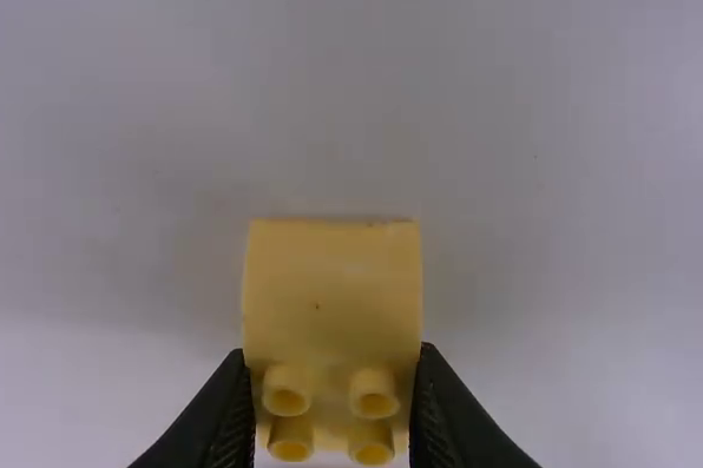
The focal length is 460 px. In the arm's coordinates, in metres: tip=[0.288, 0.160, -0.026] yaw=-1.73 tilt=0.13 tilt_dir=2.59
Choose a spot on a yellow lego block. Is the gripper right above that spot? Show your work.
Yellow lego block: pixel (332, 292)
Going straight down, the gripper lands at: (332, 330)
Gap right in the image ≈ 0.001 m
Gap up in the image ≈ 0.020 m
Image right, in the arm's axes = (cos(yaw), sin(yaw)) = (cos(-1.73), sin(-1.73)) = (-0.159, -0.987)
Image up, in the arm's axes = (-sin(yaw), cos(yaw)) = (0.987, -0.159)
Move = gap right · image right + gap up · image up = 0.001 · (-0.159, -0.987) + 0.020 · (0.987, -0.159) = (0.020, -0.004) m
Goal = tip + move = (0.288, 0.160) + (0.020, -0.004) = (0.308, 0.156) m
Distance to move = √(0.020² + (-0.004)²) = 0.02040 m
Lined up (within 0.02 m)? 0.02040 ≥ 0.02, so no
